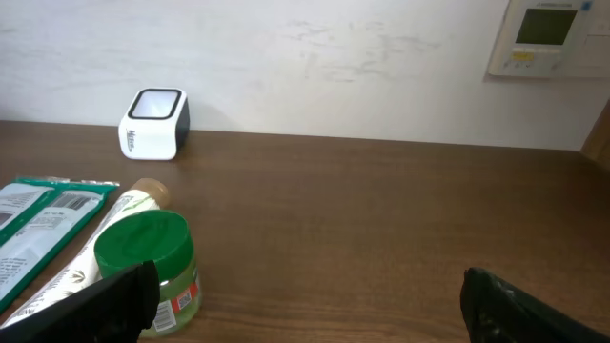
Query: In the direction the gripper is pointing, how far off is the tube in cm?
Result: 22.9 cm
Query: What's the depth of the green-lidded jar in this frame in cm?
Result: 23.5 cm
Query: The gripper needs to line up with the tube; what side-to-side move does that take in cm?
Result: 17.6 cm left
